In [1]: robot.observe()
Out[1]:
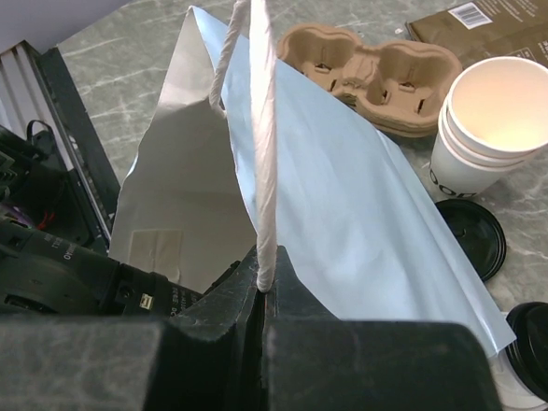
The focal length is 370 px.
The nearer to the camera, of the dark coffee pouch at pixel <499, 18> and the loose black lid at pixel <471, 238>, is the loose black lid.
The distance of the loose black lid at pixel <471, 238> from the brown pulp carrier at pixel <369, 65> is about two hundred nineteen millimetres.
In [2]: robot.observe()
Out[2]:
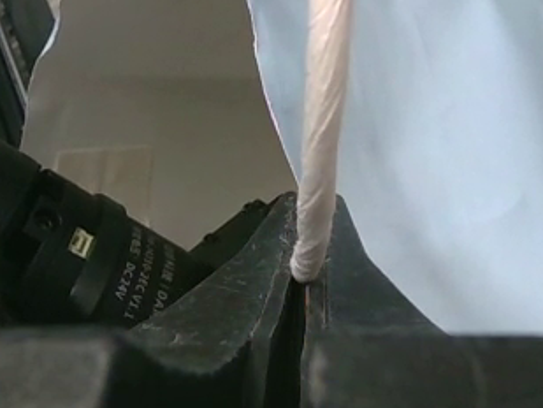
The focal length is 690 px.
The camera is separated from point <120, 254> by one hundred seventy-three millimetres.
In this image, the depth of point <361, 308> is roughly eighty-six millimetres.
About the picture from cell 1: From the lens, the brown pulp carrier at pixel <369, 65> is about four hundred eleven millimetres away.
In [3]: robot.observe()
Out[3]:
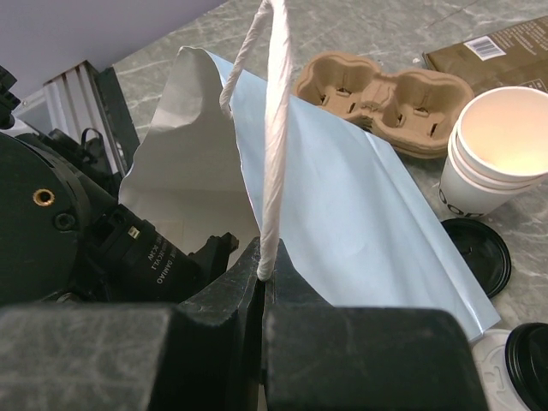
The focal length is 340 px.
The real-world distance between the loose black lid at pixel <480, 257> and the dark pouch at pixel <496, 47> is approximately two hundred eighty-six millimetres.
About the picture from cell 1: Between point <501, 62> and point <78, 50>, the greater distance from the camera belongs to point <78, 50>.
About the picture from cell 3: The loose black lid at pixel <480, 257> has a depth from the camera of three hundred sixty-eight millimetres.
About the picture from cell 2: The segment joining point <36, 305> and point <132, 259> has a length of twenty-four millimetres.
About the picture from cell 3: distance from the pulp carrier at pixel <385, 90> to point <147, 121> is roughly three hundred eighty-four millimetres
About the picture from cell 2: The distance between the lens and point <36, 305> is one hundred sixty-one millimetres.
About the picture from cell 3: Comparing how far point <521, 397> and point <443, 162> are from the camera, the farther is point <443, 162>.
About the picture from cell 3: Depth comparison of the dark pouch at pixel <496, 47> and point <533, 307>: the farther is the dark pouch at pixel <496, 47>.
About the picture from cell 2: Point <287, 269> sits one hundred two millimetres from the camera.
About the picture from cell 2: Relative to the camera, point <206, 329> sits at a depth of eighty-one millimetres.
